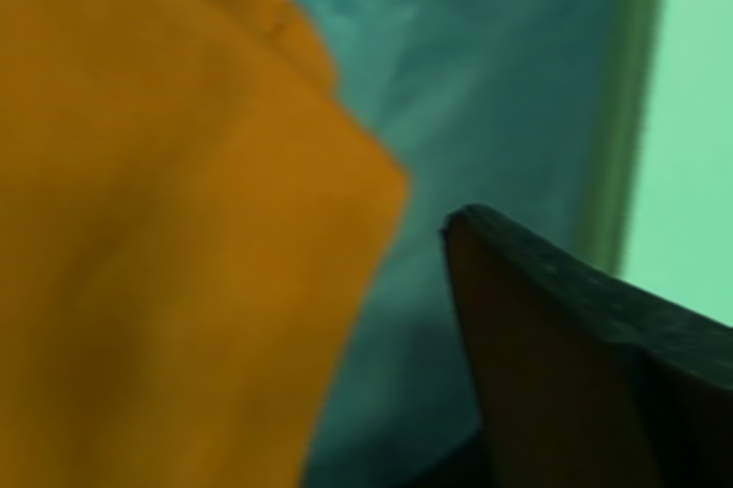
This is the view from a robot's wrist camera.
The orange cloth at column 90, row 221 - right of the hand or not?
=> no
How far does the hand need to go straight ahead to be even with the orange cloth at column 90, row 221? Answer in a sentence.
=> In the gripper's forward direction, the gap from the tips to the orange cloth at column 90, row 221 measures 8.4 centimetres.
